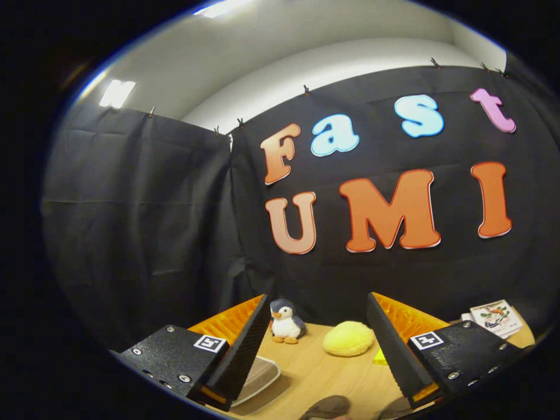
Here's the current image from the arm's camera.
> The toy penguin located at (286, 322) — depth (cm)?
61.5 cm
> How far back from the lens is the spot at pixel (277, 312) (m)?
0.617 m
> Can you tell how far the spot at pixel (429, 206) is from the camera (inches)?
20.7 in
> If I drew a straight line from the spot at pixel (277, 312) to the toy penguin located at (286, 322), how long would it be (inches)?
2.5 in
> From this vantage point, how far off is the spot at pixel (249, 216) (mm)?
1176 mm
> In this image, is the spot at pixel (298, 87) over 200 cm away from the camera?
no
